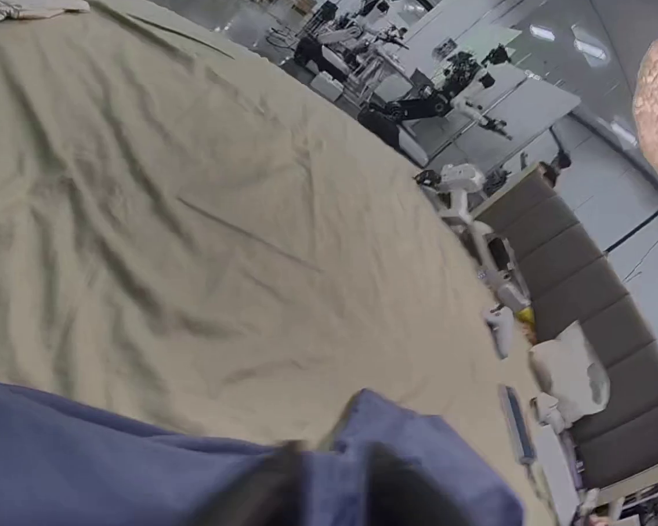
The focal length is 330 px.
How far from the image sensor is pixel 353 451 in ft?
0.728

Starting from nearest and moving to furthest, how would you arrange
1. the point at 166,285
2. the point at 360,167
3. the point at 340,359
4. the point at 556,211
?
the point at 166,285 < the point at 340,359 < the point at 360,167 < the point at 556,211

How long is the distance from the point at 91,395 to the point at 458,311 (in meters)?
0.568

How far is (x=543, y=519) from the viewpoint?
1.160 feet

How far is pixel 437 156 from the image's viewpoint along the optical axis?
3.520 metres

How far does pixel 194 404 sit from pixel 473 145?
350.1 cm

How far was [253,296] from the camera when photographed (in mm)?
270

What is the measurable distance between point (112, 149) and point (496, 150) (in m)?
3.155

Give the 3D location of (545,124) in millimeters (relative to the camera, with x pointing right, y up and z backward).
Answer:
(1836, 1270, -2314)

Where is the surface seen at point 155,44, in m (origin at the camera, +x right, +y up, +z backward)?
(-0.305, 0.398, -0.456)

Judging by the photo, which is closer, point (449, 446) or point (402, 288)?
point (449, 446)

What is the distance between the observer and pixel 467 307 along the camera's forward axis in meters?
0.623

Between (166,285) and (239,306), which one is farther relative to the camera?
(239,306)

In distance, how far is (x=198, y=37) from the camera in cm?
61.3

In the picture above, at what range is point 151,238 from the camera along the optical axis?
235 mm

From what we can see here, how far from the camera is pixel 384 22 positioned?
3.120 metres

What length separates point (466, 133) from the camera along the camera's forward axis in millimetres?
3231

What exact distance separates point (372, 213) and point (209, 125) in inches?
11.84

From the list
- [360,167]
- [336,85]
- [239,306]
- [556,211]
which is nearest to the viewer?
[239,306]

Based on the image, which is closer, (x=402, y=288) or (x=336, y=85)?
(x=402, y=288)

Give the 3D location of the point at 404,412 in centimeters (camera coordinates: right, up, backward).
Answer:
(7.4, -14.6, -29.4)

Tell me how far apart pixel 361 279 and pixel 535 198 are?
1.047 m

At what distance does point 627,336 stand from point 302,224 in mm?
932
